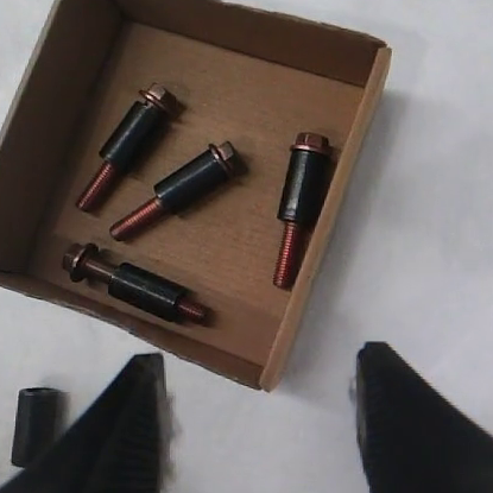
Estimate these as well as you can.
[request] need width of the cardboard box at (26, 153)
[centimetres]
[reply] That'd be about 14.7 cm.
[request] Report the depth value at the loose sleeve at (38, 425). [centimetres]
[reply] About 27.9 cm.
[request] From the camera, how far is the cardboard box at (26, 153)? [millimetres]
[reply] Maybe 272 mm.
